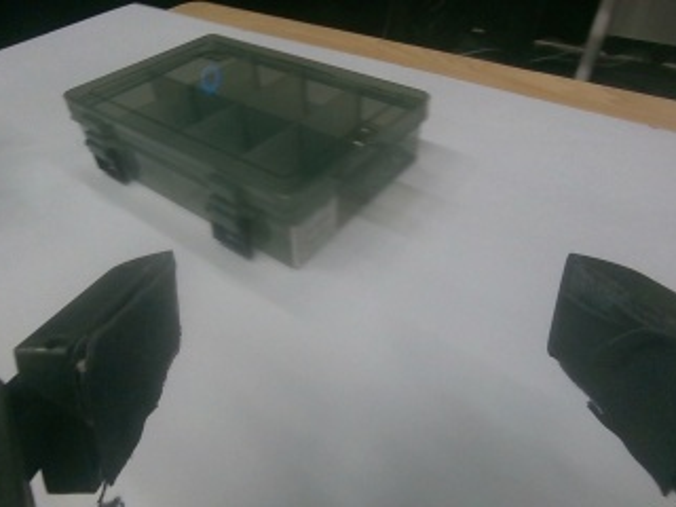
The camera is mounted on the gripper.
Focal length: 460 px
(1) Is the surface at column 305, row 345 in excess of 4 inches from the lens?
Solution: yes
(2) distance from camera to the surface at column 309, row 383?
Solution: 7.6 inches
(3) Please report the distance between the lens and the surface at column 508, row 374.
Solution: 7.7 inches
